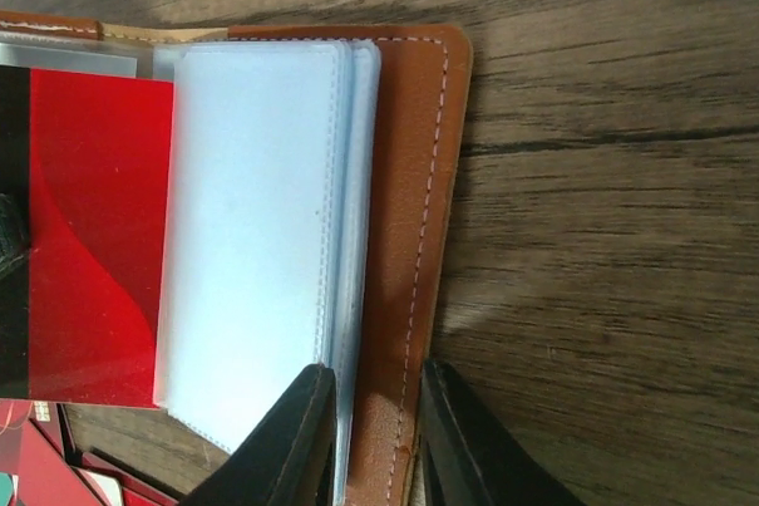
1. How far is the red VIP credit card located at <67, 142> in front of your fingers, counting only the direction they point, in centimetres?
4.2 cm
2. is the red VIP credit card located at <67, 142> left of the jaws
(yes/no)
yes
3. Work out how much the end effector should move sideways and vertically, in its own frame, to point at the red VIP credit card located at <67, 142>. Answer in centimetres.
left 7.6 cm, up 3.8 cm
